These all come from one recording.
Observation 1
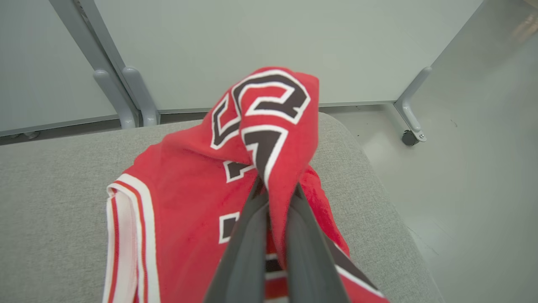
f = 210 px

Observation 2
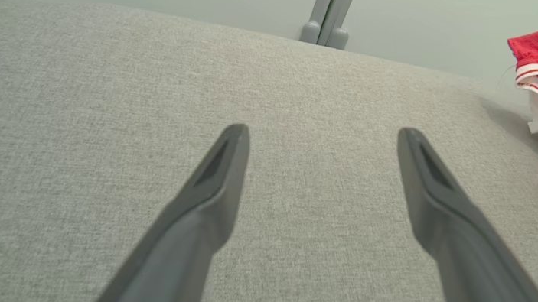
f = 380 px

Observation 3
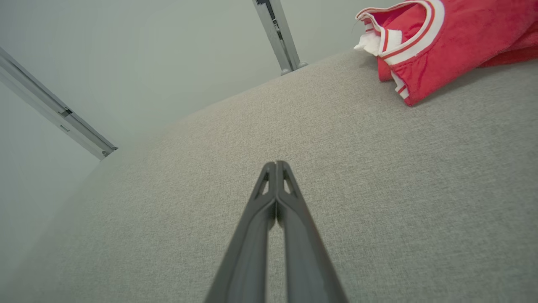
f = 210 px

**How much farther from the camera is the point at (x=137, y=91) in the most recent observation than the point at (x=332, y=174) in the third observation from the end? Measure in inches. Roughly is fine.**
24 inches

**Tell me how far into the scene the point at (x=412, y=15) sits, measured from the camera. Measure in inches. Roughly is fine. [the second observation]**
31 inches

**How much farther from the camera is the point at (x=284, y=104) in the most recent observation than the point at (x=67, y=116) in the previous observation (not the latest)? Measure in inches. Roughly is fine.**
3 inches

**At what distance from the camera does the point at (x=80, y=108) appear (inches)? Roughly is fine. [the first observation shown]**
23 inches

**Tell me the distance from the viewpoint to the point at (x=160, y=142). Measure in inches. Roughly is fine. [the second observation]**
10 inches

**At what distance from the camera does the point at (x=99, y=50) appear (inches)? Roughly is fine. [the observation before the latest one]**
12 inches

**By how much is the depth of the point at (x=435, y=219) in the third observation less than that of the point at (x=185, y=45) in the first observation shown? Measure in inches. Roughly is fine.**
15 inches

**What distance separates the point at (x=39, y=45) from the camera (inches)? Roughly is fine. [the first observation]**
17 inches

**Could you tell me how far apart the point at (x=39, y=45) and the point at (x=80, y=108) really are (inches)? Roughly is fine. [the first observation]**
8 inches

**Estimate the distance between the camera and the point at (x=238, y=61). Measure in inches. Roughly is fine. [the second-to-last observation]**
14 inches

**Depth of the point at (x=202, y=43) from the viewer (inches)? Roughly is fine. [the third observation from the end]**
21 inches

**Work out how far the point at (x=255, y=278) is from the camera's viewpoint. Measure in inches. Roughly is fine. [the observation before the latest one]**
8 inches

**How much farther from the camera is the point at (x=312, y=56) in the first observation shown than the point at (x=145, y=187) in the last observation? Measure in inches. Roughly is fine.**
11 inches

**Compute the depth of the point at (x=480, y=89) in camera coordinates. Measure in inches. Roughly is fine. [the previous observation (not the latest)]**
18 inches

